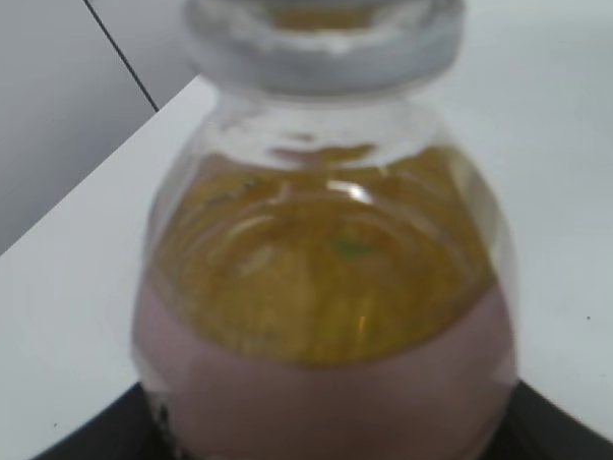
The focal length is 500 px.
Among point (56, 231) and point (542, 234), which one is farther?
point (56, 231)

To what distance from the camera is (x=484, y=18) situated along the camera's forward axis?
0.442 m

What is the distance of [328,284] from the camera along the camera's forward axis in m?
0.302

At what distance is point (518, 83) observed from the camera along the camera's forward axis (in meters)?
0.372

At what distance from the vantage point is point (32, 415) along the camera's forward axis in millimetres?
313

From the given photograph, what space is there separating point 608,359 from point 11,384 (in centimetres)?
35.0

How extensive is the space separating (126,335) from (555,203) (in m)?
0.280

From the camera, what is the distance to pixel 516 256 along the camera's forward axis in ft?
0.915

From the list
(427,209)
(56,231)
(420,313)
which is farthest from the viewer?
(56,231)

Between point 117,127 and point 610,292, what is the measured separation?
503 millimetres

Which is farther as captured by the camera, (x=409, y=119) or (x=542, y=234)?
(x=409, y=119)

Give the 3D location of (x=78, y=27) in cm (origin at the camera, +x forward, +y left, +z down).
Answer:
(50.5, 22.8, -20.2)

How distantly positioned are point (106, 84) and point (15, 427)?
36.3 centimetres

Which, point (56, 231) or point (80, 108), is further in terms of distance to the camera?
point (80, 108)

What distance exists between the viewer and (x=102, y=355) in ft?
1.072

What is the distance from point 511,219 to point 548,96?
117 millimetres

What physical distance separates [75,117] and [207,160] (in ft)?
0.642

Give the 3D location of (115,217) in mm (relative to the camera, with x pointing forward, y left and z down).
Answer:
(424, 160, -11)

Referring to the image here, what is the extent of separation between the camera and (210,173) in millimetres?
410

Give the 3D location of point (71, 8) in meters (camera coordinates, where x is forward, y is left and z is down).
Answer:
(0.495, 0.231, -0.217)

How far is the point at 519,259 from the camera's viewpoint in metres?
0.277

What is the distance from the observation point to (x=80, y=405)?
306mm

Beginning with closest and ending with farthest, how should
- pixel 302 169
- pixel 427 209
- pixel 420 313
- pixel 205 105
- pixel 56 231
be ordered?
pixel 420 313 < pixel 427 209 < pixel 302 169 < pixel 56 231 < pixel 205 105
